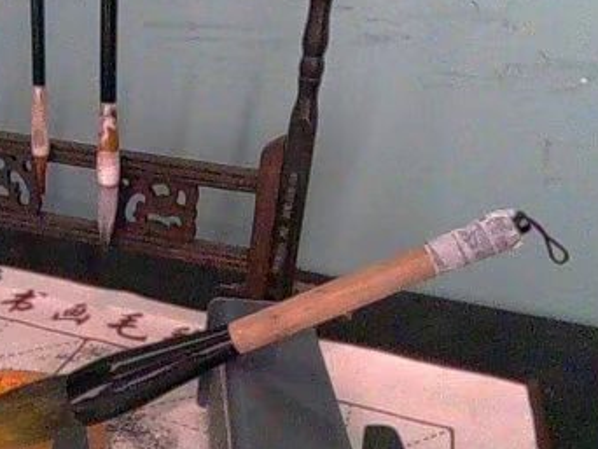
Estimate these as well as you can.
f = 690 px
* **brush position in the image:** (226, 345)
